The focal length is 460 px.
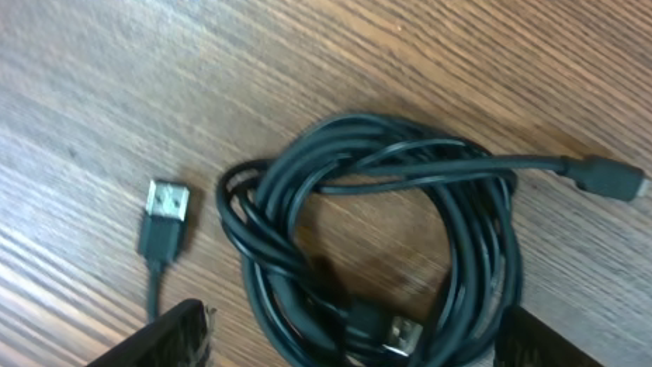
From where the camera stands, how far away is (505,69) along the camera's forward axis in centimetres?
15.1

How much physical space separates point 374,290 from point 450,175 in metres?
0.057

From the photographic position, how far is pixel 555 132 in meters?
0.154

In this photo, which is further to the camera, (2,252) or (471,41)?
(2,252)

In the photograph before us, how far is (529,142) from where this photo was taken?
0.510ft

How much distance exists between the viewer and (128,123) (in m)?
0.166

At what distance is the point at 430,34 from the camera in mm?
151

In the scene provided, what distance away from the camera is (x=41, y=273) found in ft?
0.596

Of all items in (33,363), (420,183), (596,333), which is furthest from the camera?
(33,363)

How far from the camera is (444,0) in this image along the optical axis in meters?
0.148

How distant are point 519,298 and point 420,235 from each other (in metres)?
0.041

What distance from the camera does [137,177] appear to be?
0.559 ft

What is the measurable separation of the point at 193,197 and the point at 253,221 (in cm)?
3.4

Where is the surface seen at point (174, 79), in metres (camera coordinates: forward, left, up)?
(0.161, 0.052, 0.036)

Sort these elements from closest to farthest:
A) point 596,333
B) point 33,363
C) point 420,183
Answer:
point 420,183 → point 596,333 → point 33,363

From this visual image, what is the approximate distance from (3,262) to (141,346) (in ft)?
0.468

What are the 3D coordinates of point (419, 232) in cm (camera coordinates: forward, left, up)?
(16.6, -3.4, -1.8)

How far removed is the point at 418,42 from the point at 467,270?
7.8cm

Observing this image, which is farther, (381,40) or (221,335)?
(221,335)

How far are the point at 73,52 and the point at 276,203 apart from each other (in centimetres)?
9.0

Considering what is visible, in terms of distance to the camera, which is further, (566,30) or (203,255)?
(203,255)

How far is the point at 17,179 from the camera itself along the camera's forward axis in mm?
174

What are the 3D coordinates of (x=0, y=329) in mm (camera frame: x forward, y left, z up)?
(188, 127, -57)
